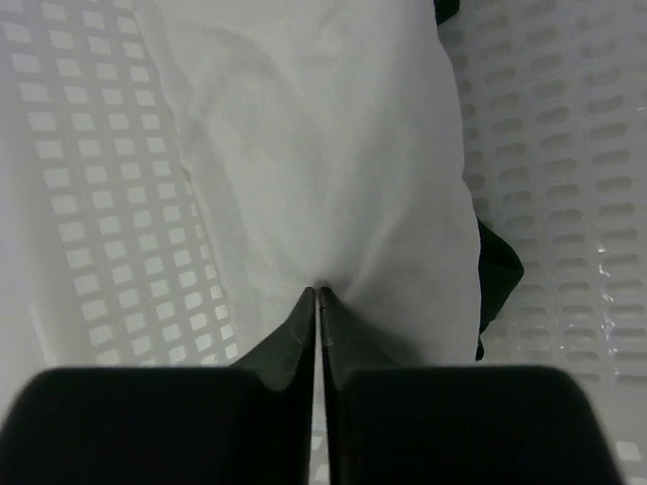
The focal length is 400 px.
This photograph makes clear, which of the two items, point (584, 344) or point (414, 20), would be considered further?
point (584, 344)

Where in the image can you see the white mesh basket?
(566, 152)

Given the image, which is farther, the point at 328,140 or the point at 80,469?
the point at 328,140

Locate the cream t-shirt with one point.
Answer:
(334, 152)

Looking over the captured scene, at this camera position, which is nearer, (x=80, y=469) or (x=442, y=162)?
(x=80, y=469)

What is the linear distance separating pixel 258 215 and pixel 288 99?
0.050m

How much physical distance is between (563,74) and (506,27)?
0.028 m

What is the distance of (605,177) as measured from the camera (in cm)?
14.8

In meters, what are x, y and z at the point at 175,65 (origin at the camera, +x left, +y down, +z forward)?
(0.065, -0.079, 0.173)

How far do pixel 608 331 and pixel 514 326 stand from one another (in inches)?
1.34

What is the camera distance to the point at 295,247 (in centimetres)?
15.7

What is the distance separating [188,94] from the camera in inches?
6.86

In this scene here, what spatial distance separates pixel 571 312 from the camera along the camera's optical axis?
0.162 m

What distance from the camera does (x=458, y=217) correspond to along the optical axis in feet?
0.416

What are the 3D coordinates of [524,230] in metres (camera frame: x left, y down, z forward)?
(-0.084, -0.005, 0.164)

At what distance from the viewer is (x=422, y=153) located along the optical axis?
0.395ft

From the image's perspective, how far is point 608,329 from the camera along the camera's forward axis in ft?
0.513

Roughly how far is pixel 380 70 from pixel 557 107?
80 millimetres

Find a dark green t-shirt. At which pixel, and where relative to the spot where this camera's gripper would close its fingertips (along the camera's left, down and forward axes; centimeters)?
(497, 265), offset (-7.3, -1.2, 0.9)

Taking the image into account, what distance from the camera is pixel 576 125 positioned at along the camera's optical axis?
14.9 cm
